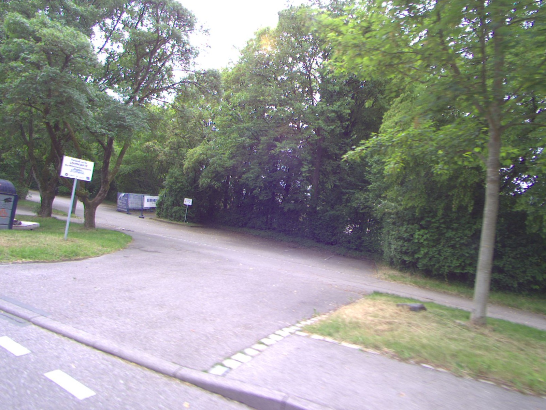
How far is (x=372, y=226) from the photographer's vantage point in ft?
66.0

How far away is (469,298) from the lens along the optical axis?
407 inches

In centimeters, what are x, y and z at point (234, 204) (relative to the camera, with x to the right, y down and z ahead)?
(-332, -1, 2962)

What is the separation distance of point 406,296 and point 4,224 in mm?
12274

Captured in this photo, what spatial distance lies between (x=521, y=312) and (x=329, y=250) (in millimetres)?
13075

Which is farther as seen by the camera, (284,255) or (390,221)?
(284,255)

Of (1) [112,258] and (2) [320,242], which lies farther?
(2) [320,242]

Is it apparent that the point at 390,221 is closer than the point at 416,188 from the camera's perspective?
No

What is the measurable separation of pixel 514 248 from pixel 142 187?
35692mm

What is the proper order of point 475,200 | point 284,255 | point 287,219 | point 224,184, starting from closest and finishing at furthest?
point 475,200 < point 284,255 < point 287,219 < point 224,184

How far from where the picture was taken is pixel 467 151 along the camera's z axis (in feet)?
23.3

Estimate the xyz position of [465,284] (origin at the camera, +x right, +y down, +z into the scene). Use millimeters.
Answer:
(6847, 2733, 11793)

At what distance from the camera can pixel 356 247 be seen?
68.3 feet

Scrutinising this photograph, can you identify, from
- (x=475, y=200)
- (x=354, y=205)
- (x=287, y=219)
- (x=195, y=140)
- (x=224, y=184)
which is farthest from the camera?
(x=224, y=184)

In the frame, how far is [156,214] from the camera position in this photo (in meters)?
36.6

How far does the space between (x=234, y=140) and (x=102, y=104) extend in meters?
10.7

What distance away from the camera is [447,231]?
12.1m

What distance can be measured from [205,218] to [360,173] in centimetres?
1677

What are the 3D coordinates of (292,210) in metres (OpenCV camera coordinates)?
(1.46, 0.43, 24.71)

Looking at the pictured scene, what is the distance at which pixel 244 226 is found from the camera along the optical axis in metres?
29.4

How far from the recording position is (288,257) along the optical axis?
50.5 ft

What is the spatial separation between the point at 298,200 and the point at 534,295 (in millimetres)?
15297

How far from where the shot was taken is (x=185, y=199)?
28.9 m
